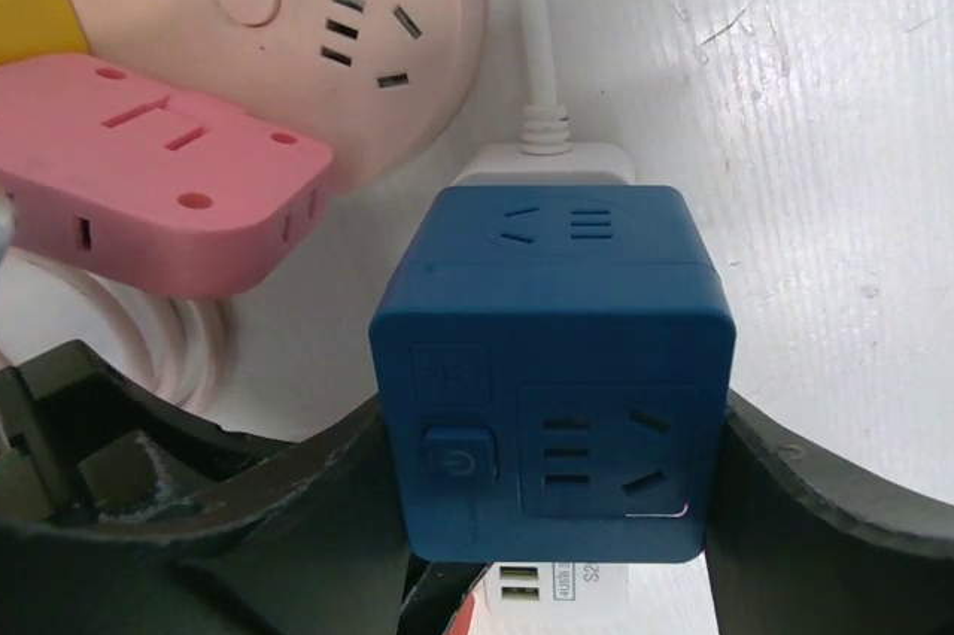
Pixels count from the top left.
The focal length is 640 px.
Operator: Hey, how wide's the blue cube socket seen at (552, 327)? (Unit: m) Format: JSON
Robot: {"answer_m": 0.057}
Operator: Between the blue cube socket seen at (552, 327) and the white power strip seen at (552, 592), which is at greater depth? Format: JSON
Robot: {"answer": "white power strip"}
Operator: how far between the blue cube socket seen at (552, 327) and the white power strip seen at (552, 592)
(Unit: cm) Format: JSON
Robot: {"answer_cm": 15.0}
